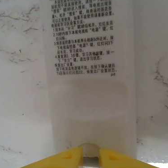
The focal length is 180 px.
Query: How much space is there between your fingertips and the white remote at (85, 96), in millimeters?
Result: About 33 millimeters
